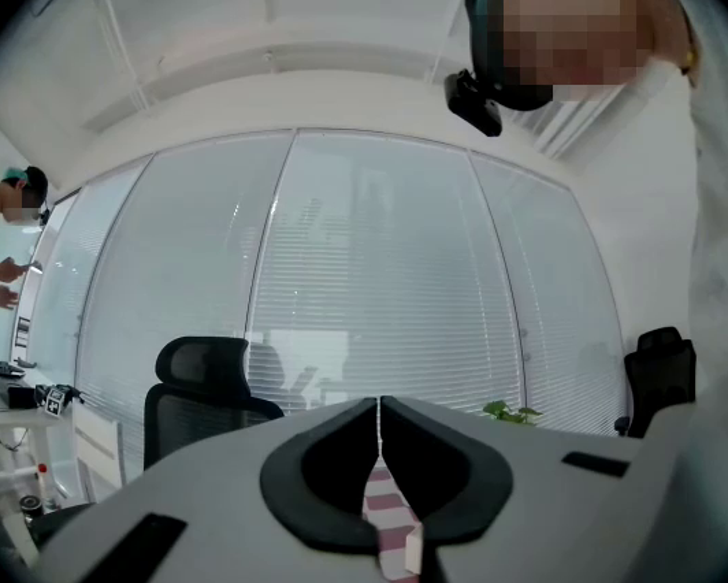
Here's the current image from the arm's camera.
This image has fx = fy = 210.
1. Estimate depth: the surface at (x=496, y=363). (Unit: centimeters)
71.5 cm or so.
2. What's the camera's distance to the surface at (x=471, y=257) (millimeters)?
It's 865 mm away.
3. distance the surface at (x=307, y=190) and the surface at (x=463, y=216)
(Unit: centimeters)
That's roughly 76.7 cm.
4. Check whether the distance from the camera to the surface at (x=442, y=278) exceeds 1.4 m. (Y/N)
N
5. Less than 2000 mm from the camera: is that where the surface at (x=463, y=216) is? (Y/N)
Y
